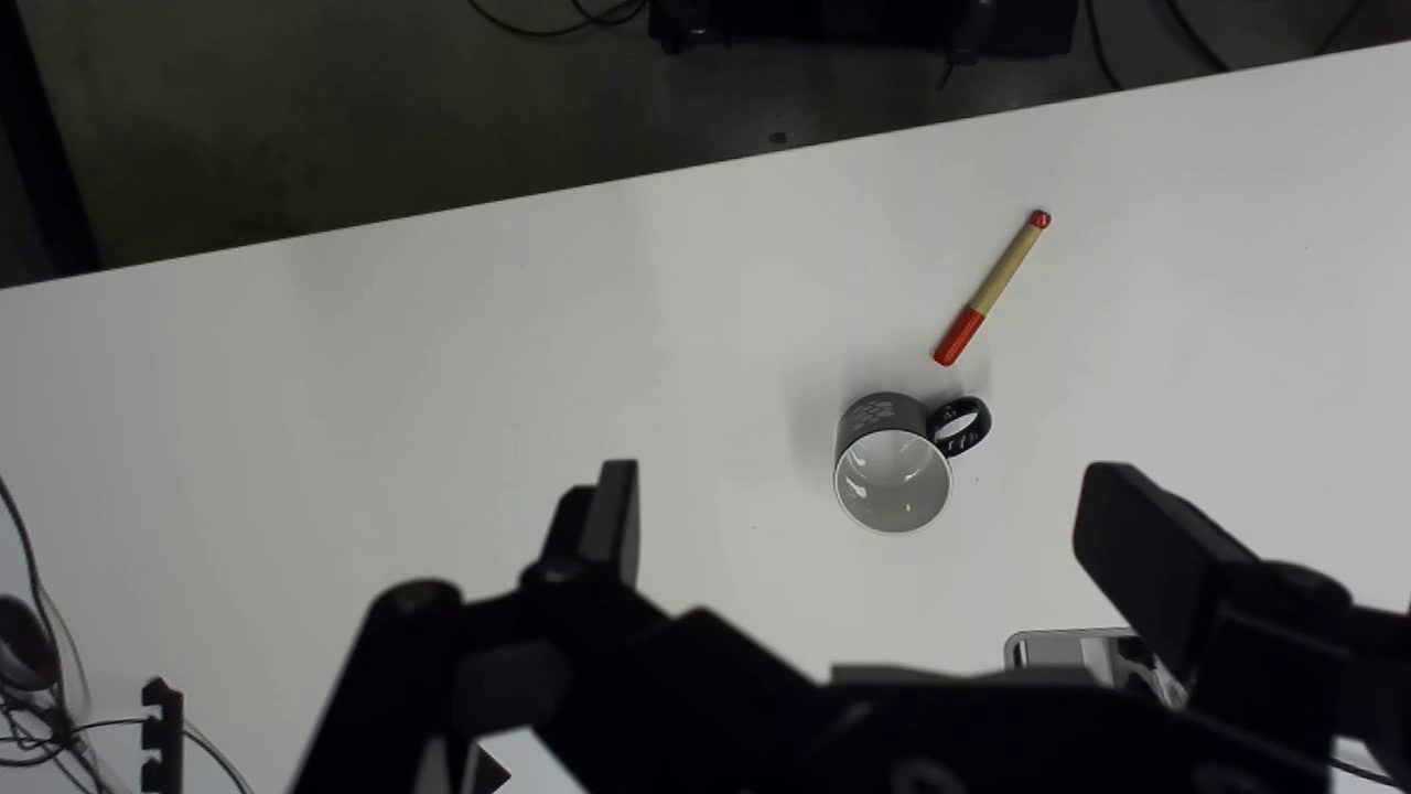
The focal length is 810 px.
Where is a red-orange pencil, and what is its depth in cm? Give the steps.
Position in the image: (967, 323)
Edge pixels: (939, 363), (1046, 212)
Size in the image = sqrt((1046 - 939)**2 + (363 - 212)**2) = 185 px
Actual size ~ 13.9 cm
Depth = focal length * actual size / size in the image = 810 * 13.9 / 185 = 60.9 cm
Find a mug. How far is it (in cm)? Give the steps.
Position in the image: (894, 453)
Edge pixels: (908, 531), (915, 399)
Size in the image = sqrt((915 - 908)**2 + (531 - 399)**2) = 132 px
Actual size ~ 10.9 cm
Depth = focal length * actual size / size in the image = 810 * 10.9 / 132 = 66.9 cm
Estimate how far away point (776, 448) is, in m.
0.716
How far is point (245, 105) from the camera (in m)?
1.608
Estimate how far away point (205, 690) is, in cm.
93.5
